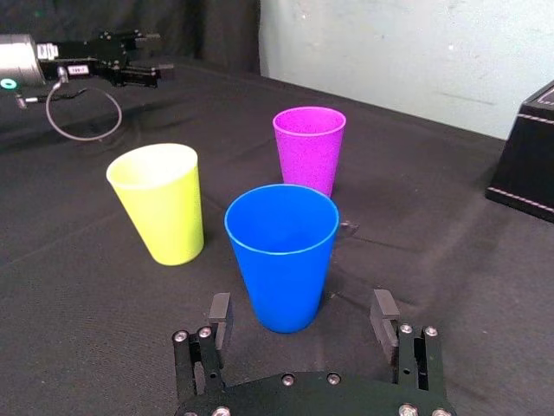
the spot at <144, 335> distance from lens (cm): 23
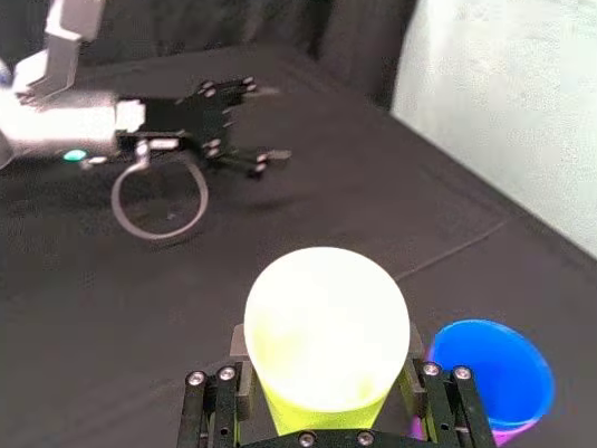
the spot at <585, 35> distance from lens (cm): 64
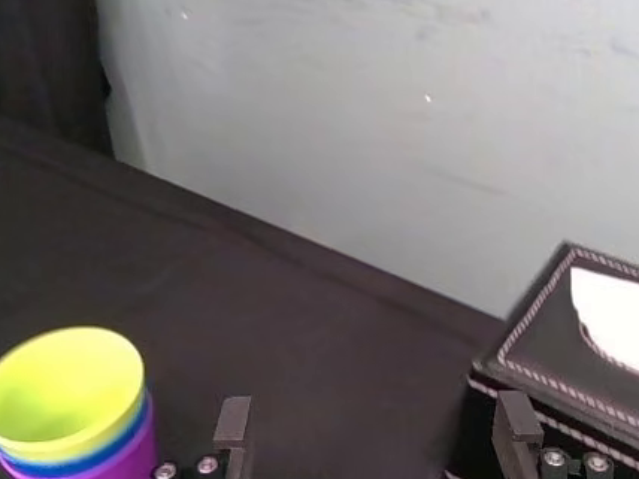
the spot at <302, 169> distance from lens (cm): 85
